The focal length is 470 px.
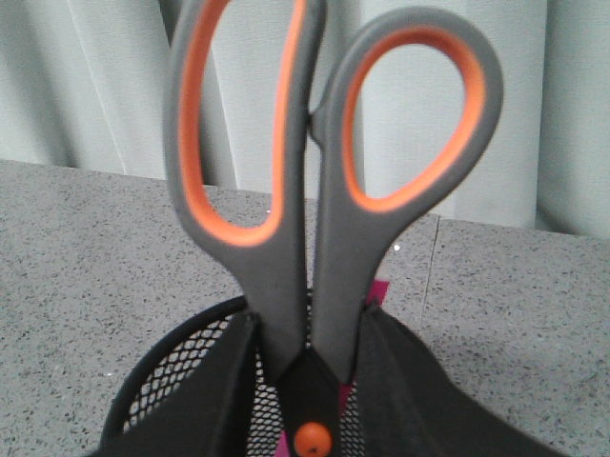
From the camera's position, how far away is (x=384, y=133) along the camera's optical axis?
0.35m

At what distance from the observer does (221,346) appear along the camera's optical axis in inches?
3.71

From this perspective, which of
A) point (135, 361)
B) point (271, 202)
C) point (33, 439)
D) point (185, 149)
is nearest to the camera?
point (185, 149)

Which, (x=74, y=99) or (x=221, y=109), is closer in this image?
(x=221, y=109)

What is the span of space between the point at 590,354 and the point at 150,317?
9.59 inches

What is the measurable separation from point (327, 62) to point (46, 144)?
0.987ft

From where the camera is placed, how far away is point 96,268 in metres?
0.32

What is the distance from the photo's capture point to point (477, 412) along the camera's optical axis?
70 millimetres

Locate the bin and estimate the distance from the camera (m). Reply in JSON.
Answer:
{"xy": [134, 390], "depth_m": 0.123}

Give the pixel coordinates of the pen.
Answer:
(380, 290)

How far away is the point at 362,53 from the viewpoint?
3.50 inches

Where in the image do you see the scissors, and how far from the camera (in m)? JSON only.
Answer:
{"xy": [287, 239], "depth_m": 0.098}

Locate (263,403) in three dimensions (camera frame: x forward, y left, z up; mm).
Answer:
(157, 15, -62)

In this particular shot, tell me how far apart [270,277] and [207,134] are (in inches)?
13.39

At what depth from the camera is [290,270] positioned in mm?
100

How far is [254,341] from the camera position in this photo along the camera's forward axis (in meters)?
0.10

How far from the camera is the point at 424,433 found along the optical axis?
64 millimetres

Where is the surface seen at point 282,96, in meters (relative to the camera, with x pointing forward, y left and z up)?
(0.093, 0.005, 0.024)

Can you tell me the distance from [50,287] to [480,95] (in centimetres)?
30.0

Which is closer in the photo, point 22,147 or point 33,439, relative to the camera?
point 33,439
